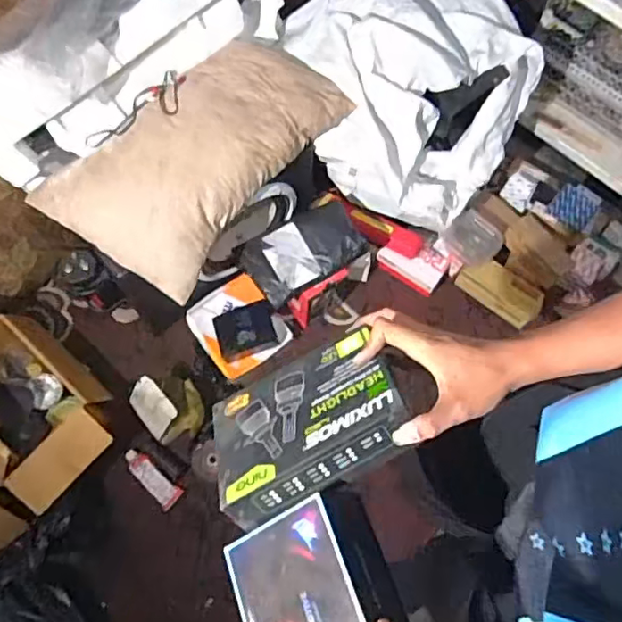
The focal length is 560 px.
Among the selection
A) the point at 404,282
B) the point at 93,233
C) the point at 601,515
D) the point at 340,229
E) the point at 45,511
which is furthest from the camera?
the point at 404,282

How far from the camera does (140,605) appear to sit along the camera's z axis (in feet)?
4.134

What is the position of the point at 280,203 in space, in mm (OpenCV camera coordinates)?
(-73, -270, 1356)

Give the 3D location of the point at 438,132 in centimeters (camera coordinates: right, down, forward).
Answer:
(31.4, -44.2, 130.9)

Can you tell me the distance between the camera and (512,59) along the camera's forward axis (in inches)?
48.38

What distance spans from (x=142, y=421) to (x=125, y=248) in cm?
46.4

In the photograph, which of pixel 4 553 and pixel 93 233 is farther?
pixel 4 553

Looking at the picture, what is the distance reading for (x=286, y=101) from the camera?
3.788 ft

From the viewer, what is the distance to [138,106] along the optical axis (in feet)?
3.882

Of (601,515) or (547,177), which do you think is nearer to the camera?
(601,515)

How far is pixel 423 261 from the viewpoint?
4.986ft

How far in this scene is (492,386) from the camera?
0.501 metres

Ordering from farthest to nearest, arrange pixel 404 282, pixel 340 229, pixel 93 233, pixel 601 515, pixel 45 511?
pixel 404 282
pixel 340 229
pixel 45 511
pixel 93 233
pixel 601 515

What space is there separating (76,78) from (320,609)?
955mm

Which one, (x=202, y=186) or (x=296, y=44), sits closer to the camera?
(x=202, y=186)

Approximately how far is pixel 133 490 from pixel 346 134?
95.2cm

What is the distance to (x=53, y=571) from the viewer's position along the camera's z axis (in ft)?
3.946

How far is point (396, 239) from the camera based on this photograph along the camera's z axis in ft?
4.924

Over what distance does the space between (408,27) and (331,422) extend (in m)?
1.005

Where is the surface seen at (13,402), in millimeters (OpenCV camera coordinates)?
(-641, 186, 1272)

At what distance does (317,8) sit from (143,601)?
4.543 feet

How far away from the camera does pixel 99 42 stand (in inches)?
39.99

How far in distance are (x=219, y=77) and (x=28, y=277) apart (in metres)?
0.685
